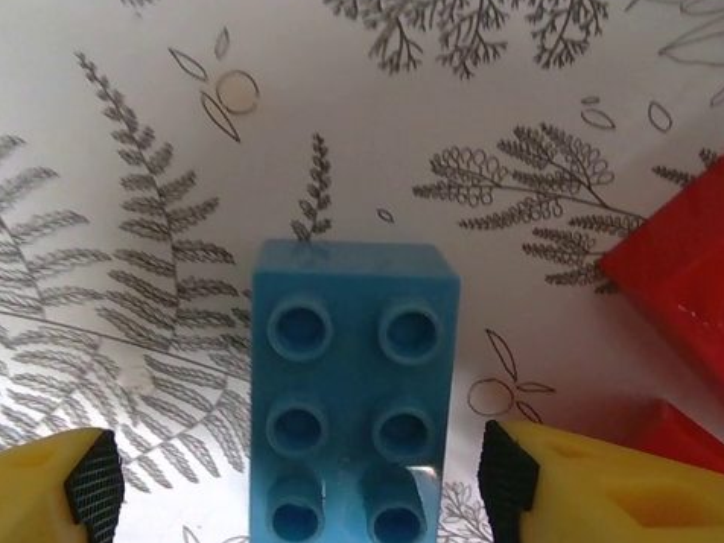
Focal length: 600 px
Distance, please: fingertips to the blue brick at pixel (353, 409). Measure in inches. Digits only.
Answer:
0.4
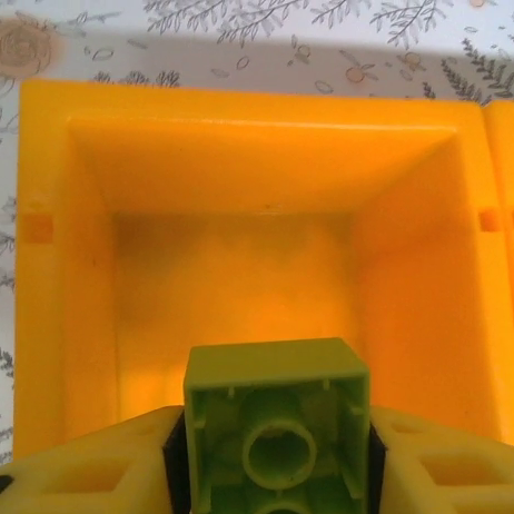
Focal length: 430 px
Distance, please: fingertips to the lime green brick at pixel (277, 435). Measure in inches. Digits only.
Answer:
0.5
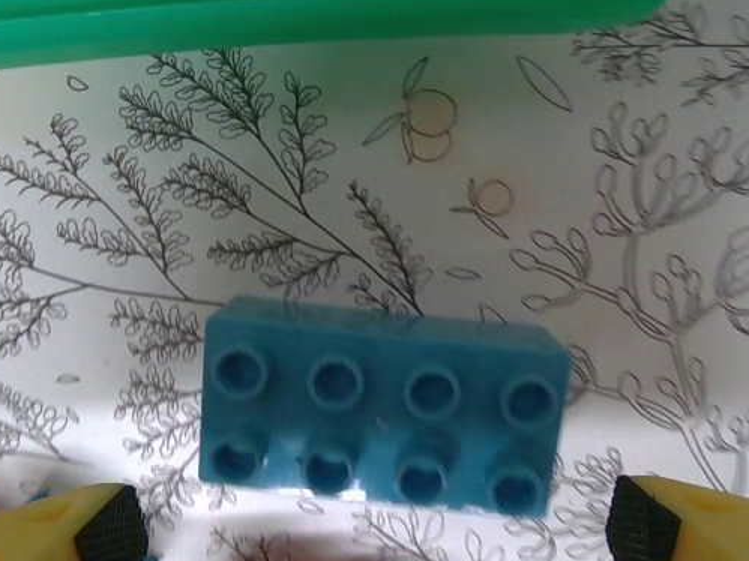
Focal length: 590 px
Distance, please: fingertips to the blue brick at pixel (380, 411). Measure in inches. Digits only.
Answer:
0.6
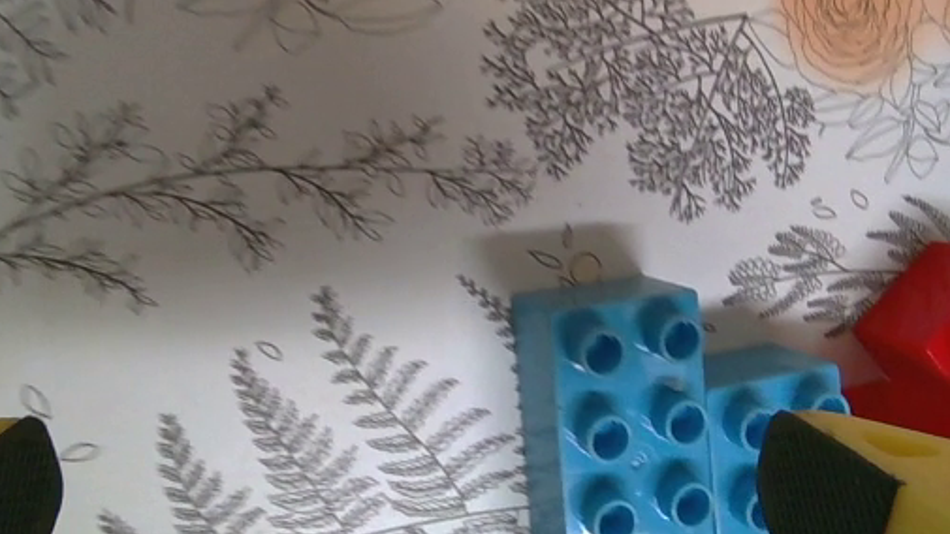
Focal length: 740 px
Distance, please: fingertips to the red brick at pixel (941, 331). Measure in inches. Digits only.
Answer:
5.2
